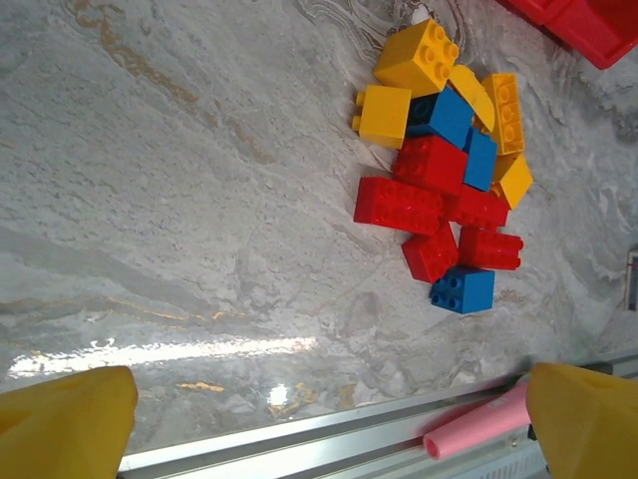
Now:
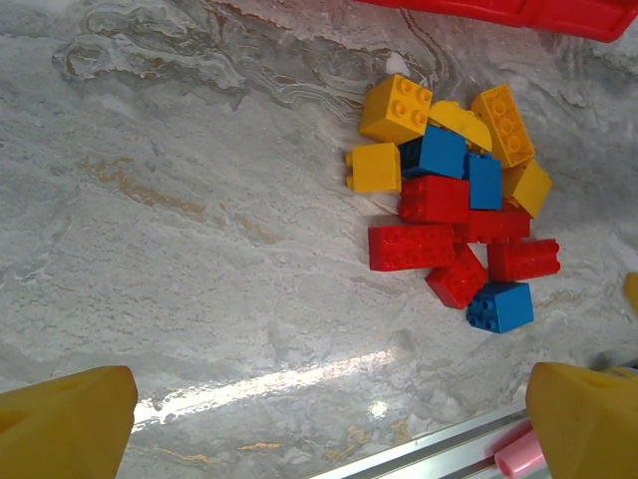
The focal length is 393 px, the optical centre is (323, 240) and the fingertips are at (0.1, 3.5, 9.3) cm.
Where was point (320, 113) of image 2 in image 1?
[340, 39]
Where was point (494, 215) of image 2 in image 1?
[482, 195]
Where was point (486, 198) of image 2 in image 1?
[479, 176]
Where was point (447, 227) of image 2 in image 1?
[436, 195]
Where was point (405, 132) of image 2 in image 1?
[425, 82]
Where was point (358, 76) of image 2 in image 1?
[384, 15]
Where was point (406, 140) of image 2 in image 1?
[420, 94]
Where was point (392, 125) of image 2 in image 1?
[415, 70]
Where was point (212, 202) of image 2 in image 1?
[208, 95]
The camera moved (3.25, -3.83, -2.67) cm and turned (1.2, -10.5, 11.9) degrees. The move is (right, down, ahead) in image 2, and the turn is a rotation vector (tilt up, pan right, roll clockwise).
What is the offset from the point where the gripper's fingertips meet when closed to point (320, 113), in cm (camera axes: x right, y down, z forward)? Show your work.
In image 1: (340, 39)
Lens distortion: small
With the camera's turn undone = (340, 39) rotated by (-1.2, 10.5, -11.9) degrees = (371, 40)
Shift in y = 40 - 113 = -73 px
Pixels from centre = 40 - 240 = -200 px
Depth = (focal length · move down - pixels from centre · move ahead) / shift = (393 · (-3.83) - (-200) · (-2.67)) / (-73) = (-1505.19 - 534) / (-73) = -2039.19 / (-73) = 27.9 cm
Right of the camera = (x - centre x) · depth / focal length = (320 - 323) · 27.9 / 393 = -0.2 cm
Down from the camera = (y - centre y) · depth / focal length = (113 - 240) · 27.9 / 393 = -9.0 cm
From the fingertips = (right, down, depth) - fingertips = (-0.2, -9.0, 27.9) - (0.1, 3.5, 9.3) = (-0.3, -12.5, 18.6) cm
Would the fingertips close on that exact spot? no
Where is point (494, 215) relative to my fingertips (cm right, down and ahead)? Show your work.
In image 1: (482, 195)
Lens distortion: small
With the camera's turn undone = (482, 195) rotated by (-1.2, 10.5, -11.9) degrees = (559, 157)
Shift in x = 559 - 494 = 65 px
Pixels from centre = 559 - 323 = 236 px
Depth = (focal length · move right - pixels from centre · move ahead) / shift = (393 · 3.25 - 236 · (-2.67)) / 65 = (1277.25 - (-630.12)) / 65 = 1907.37 / 65 = 29.3 cm
Right of the camera = (x - centre x) · depth / focal length = (494 - 323) · 29.3 / 393 = 12.7 cm
Down from the camera = (y - centre y) · depth / focal length = (215 - 240) · 29.3 / 393 = -1.9 cm
From the fingertips = (right, down, depth) - fingertips = (12.7, -1.9, 29.3) - (0.1, 3.5, 9.3) = (12.6, -5.4, 20.0) cm
Would the fingertips close on that exact spot? no
